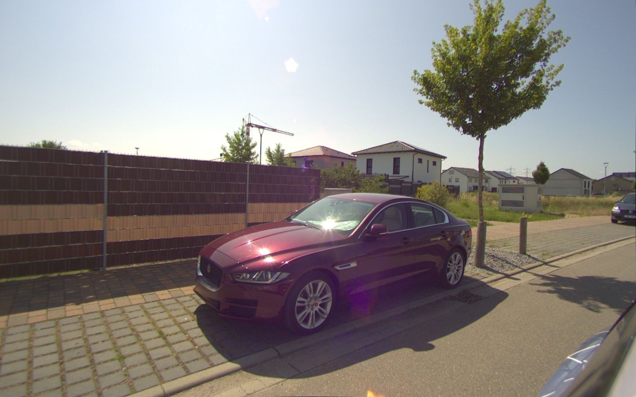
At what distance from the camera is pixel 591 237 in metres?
10.7

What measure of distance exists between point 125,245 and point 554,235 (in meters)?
12.3

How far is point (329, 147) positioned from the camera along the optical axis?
59525 mm

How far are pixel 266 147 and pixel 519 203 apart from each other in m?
19.1

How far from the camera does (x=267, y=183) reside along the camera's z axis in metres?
7.15

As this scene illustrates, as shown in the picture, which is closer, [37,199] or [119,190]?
[37,199]

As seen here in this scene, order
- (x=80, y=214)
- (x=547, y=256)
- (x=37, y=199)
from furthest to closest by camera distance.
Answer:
(x=547, y=256)
(x=80, y=214)
(x=37, y=199)

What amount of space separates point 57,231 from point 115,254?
0.86m

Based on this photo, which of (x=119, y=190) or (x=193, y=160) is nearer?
(x=119, y=190)

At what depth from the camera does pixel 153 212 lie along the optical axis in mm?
5766

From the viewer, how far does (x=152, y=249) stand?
5.87 meters

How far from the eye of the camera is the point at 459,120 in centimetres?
778

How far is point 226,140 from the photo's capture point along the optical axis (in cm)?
1864

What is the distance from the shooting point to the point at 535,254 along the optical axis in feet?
25.0

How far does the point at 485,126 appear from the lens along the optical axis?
7.40 m

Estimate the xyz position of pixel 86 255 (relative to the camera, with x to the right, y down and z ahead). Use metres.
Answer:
(-3.57, 0.91, 5.17)

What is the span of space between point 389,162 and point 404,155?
94.6 inches

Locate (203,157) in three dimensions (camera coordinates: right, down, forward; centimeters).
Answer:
(-211, -68, 632)

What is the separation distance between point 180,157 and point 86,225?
180 centimetres

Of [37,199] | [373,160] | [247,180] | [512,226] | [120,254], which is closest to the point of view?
[37,199]

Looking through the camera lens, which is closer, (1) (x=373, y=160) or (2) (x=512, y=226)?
(2) (x=512, y=226)

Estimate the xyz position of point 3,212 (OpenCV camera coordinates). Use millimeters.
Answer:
(-4303, 236, 4564)

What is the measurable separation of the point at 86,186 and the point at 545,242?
1112 cm
